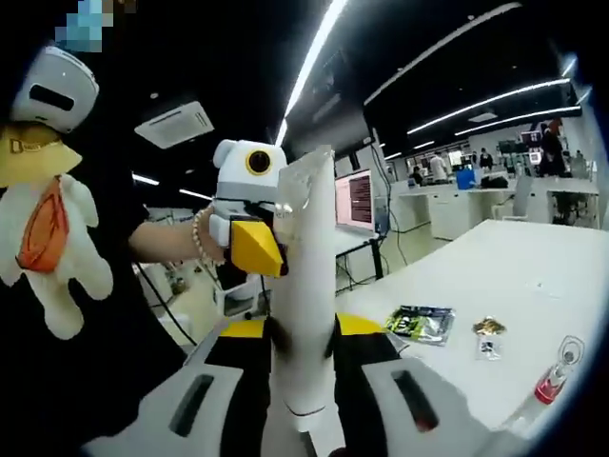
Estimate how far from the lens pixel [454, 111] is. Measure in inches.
126.2 inches
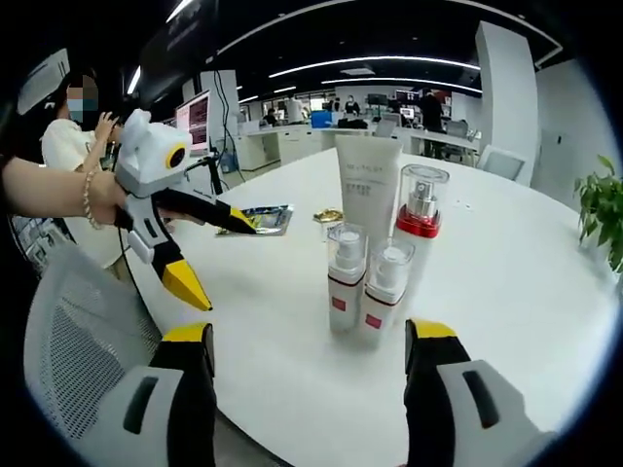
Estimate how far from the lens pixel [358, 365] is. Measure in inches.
6.8 inches
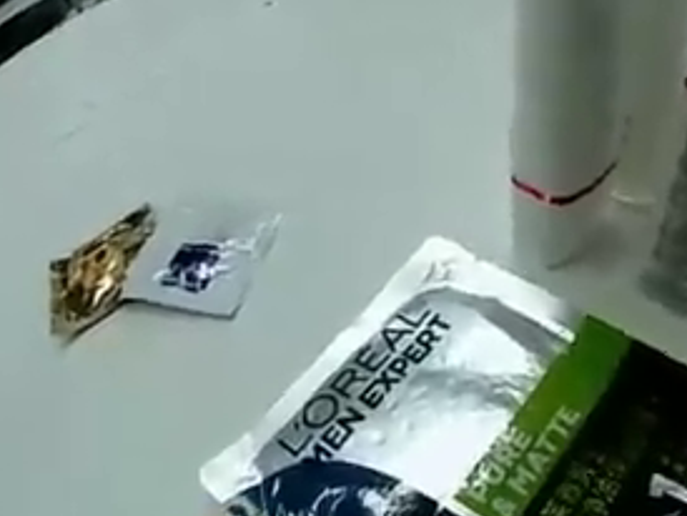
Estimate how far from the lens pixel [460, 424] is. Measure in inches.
5.6 inches
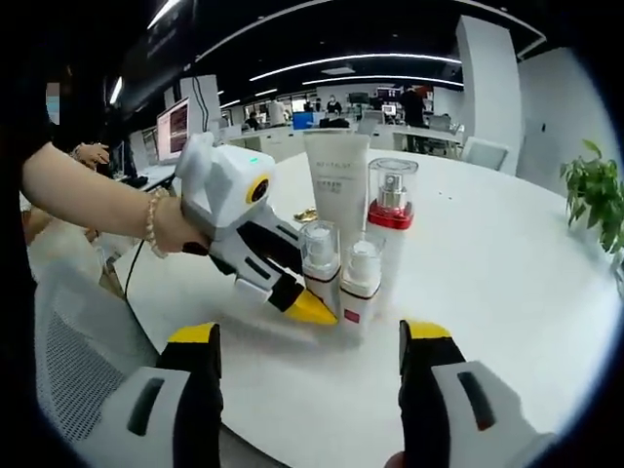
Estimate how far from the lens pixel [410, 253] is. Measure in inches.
11.8 inches
